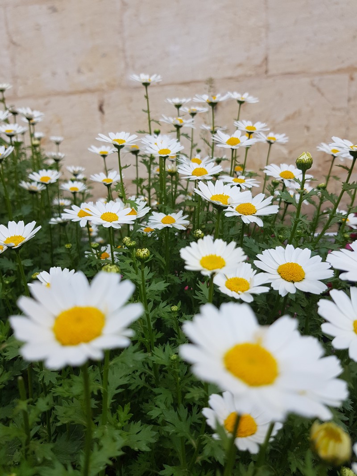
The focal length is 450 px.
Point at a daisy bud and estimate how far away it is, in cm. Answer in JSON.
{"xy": [330, 442], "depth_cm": 11.4}
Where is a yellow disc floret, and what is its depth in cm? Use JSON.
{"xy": [251, 364], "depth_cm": 11.1}
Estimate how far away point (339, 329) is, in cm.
15.2
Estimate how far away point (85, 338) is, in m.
0.11
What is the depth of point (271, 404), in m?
0.10
